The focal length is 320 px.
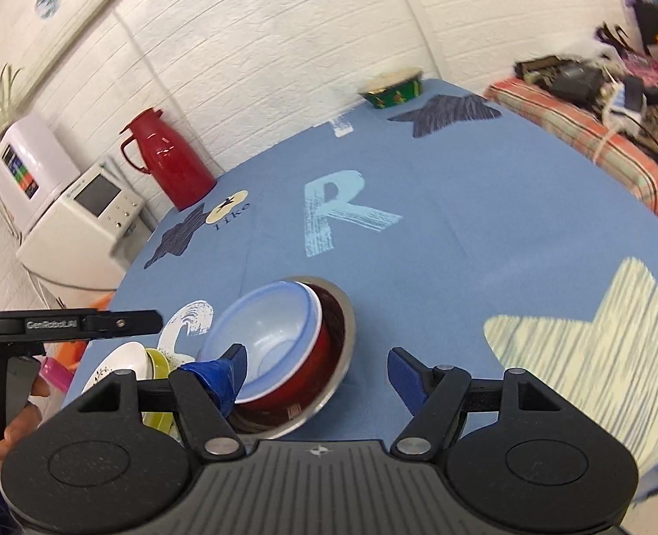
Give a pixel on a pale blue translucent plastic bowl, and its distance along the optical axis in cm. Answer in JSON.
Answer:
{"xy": [268, 336], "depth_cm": 26.4}

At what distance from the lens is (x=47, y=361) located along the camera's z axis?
57.4cm

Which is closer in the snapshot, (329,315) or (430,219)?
(329,315)

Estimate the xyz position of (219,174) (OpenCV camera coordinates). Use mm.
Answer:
(-317, -270, 887)

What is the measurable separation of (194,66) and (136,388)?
87.8cm

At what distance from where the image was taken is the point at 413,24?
2.088ft

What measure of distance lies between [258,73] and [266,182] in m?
0.342

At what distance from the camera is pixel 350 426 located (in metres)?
0.203

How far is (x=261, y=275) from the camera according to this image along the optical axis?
38.9 cm

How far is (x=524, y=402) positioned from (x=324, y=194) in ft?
1.374

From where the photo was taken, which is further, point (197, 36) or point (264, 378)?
point (197, 36)

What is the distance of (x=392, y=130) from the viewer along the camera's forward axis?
1.764 ft

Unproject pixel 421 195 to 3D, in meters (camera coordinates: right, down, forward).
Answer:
(0.105, -0.082, 0.356)

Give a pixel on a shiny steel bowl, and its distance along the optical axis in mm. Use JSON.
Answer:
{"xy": [339, 336], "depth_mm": 219}

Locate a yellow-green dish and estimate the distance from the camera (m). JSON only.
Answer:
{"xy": [161, 365], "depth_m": 0.307}

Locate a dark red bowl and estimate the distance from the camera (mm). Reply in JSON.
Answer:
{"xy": [317, 362], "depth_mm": 196}

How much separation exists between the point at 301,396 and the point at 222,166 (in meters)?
0.825

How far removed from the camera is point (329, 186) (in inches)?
18.95

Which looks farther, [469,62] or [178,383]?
[469,62]

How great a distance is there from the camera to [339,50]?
2.251 feet

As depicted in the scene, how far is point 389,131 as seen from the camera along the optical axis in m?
0.542
